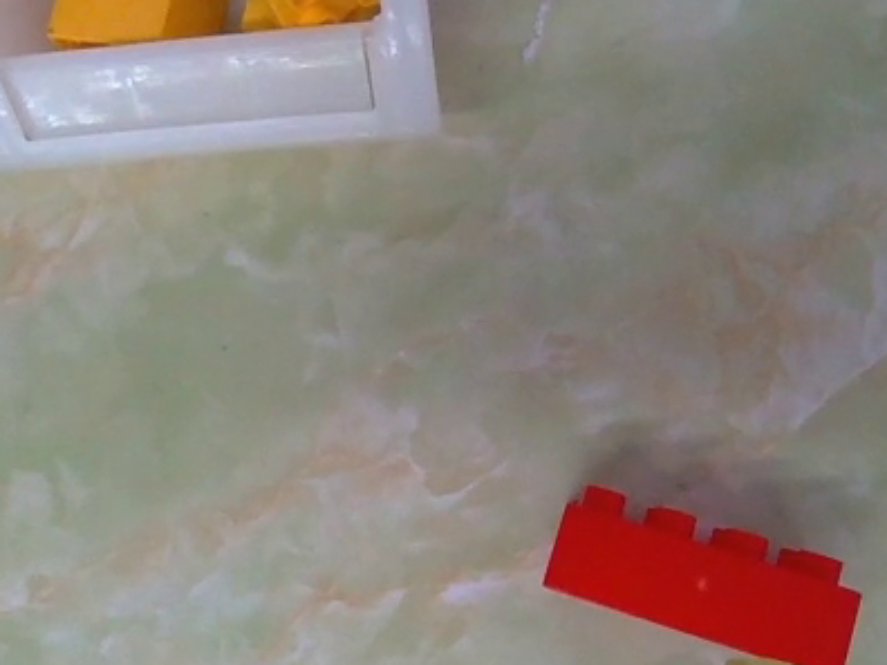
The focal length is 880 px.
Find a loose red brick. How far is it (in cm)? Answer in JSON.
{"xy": [702, 581], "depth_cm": 18.5}
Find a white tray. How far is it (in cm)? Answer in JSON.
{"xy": [184, 81], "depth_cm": 21.0}
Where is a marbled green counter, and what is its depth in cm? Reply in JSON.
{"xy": [276, 413], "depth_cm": 23.6}
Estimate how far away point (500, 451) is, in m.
0.226
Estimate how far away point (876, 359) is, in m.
0.217
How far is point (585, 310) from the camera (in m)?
0.229
